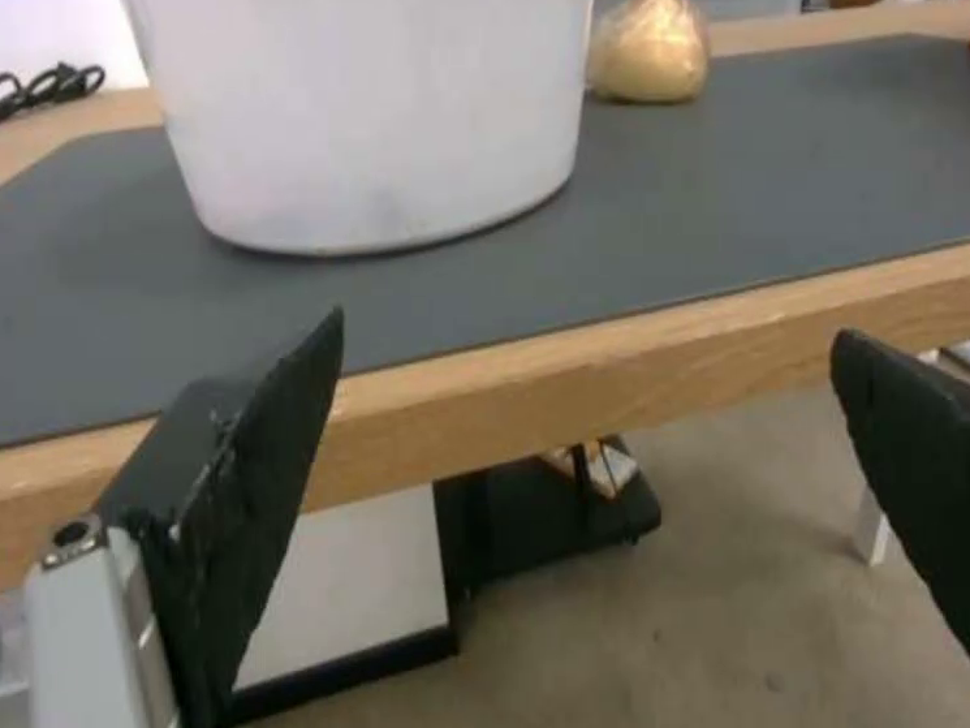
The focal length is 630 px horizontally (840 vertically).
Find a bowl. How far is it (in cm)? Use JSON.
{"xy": [367, 74], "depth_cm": 23.7}
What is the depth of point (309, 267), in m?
0.274
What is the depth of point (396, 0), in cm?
22.8
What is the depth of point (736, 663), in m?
1.091
